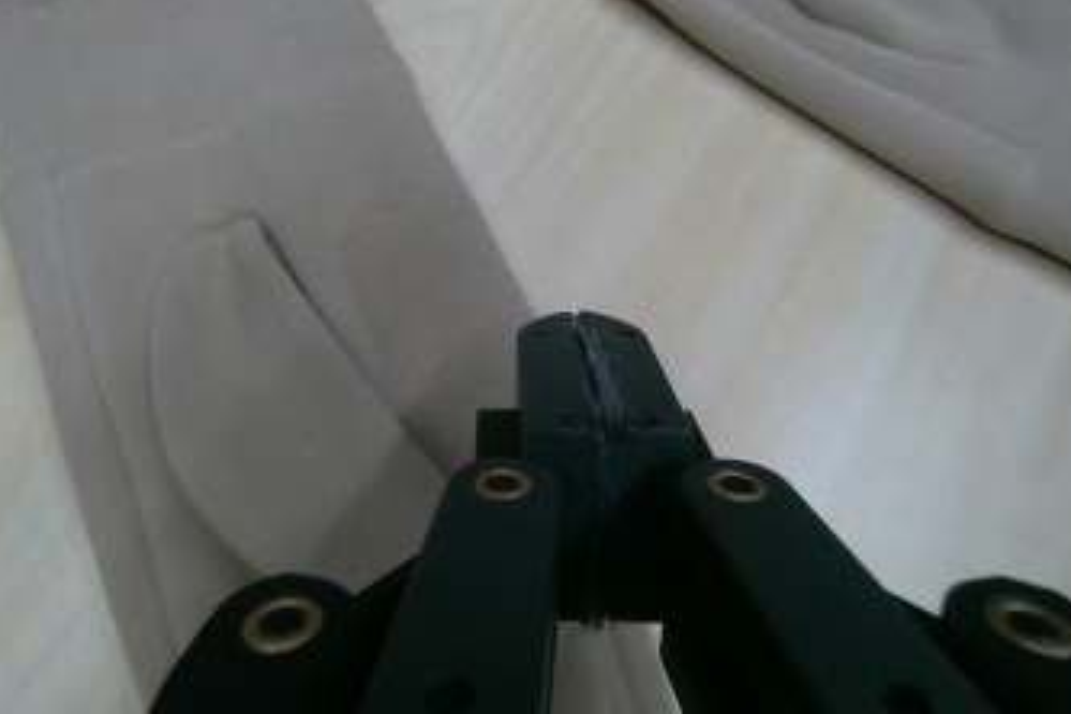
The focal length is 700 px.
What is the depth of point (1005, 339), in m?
0.159
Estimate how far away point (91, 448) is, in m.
0.131
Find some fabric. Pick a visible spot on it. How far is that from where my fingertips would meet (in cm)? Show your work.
Where the fingertips would meet: pixel (574, 374), depth ≈ 11.4 cm
Fabric: pixel (274, 300), depth ≈ 13.3 cm
Ahead = object depth - fingertip depth = 13.3 - 11.4 = 1.9 cm
Right of the fingertips ≈ -5.5 cm
Down from the fingertips ≈ -1.3 cm
Distance = sqrt(ahead^2 + right^2 + down^2) = sqrt(1.9^2 + (-5.5)^2 + (-1.3)^2) = 6.0 cm
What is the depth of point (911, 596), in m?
0.134
